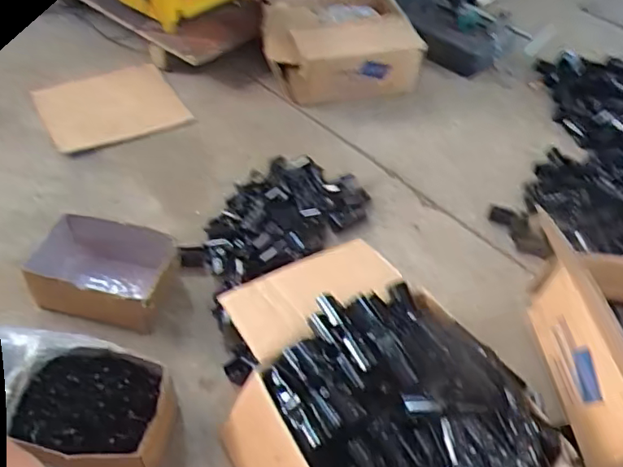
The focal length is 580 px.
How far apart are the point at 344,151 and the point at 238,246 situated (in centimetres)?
36.3

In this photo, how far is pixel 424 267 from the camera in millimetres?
1085

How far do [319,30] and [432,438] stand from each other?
38.29 inches

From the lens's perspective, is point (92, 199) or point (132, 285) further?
point (92, 199)

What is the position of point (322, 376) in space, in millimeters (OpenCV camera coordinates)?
(14, 184, 750)

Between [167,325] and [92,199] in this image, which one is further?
[92,199]

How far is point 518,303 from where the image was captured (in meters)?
1.031

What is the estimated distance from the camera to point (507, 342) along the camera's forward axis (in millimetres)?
1029

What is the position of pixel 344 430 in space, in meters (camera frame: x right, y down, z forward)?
(0.040, 0.240, 0.706)

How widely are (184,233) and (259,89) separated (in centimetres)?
53.0

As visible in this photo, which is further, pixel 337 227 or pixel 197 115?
pixel 197 115

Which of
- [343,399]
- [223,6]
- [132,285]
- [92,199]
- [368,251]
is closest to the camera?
[343,399]

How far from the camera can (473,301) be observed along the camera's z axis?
106.6 cm

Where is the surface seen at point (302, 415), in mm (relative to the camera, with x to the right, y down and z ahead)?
(-12, 229, 732)

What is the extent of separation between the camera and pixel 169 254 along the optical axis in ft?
3.315

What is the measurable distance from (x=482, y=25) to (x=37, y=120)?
1.189 metres

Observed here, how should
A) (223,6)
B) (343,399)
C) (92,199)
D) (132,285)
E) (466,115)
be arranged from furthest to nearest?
1. (223,6)
2. (466,115)
3. (92,199)
4. (132,285)
5. (343,399)

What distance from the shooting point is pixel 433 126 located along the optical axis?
130.1 cm

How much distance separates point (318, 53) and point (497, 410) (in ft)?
2.882

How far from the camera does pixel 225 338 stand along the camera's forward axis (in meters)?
0.960

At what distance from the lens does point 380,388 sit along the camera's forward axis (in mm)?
723

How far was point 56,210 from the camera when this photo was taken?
45.17 inches

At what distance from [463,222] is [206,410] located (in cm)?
65.5
